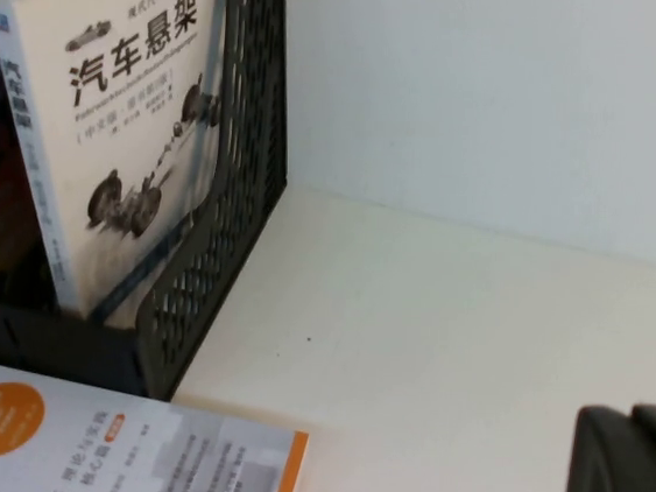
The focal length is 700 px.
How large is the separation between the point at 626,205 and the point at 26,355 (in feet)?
1.469

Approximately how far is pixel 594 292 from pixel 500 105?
16.9cm

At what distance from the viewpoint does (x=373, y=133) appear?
1.905ft

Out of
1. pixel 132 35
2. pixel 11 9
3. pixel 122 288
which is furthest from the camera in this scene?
pixel 122 288

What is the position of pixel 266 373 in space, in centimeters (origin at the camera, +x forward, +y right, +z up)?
(49.2, -4.3, -8.9)

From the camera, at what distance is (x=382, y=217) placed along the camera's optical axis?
61.7 centimetres

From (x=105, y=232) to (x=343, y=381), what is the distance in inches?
7.43

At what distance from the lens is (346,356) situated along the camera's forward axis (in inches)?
19.92

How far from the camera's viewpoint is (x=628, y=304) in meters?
0.557

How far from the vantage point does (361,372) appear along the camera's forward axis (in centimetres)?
49.6

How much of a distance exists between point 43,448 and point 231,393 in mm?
120

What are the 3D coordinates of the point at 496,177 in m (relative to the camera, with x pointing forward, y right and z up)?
(0.574, 0.137, 0.055)

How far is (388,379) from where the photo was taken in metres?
0.493

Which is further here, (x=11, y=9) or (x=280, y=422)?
(x=280, y=422)

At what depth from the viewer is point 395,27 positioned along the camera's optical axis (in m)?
0.517

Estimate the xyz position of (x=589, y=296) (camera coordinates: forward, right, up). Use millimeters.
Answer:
(561, 208, -41)

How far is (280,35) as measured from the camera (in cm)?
53.6

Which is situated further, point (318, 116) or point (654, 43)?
point (318, 116)

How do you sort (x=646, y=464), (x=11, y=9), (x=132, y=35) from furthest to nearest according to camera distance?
(x=132, y=35), (x=11, y=9), (x=646, y=464)

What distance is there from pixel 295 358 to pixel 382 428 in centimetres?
8.1

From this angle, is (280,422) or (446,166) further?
(446,166)

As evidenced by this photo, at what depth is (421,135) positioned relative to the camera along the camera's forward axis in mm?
569

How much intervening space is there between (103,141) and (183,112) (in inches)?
3.29
